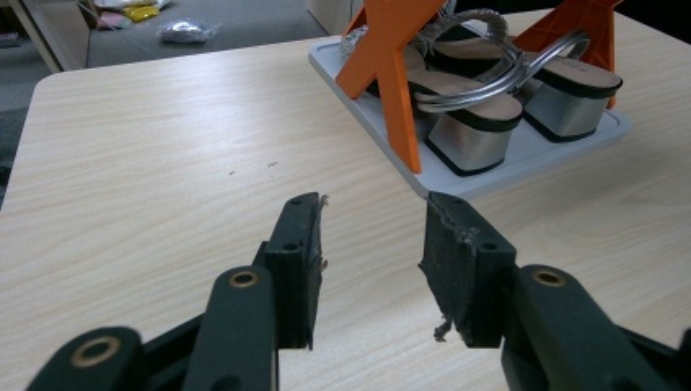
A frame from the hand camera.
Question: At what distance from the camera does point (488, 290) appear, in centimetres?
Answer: Approximately 7.4 cm.

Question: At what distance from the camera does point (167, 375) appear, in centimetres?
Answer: Approximately 5.9 cm.

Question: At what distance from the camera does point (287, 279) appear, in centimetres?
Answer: Approximately 7.4 cm.

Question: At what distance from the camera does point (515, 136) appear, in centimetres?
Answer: Approximately 31.3 cm.

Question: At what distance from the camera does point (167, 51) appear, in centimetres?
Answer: Approximately 176.0 cm.

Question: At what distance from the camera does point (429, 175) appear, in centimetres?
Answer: Approximately 27.6 cm.

